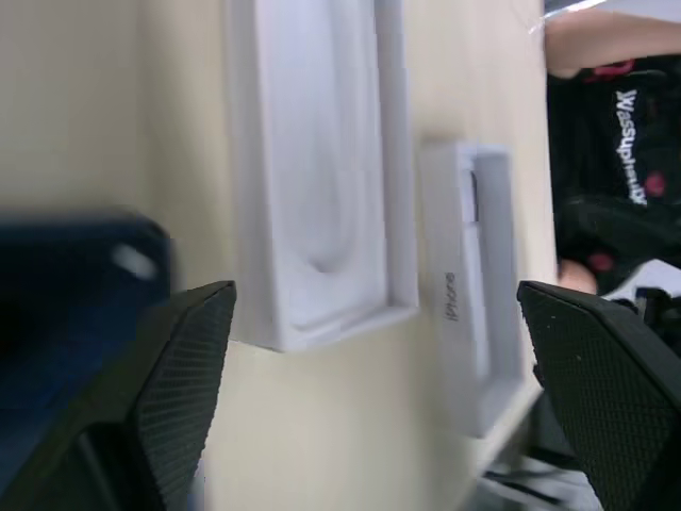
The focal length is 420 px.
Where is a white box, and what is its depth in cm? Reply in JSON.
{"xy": [474, 362], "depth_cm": 26.5}
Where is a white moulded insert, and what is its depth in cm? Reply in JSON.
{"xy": [320, 132], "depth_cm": 17.8}
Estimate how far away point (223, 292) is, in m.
0.093
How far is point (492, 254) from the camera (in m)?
0.316
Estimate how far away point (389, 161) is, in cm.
21.9
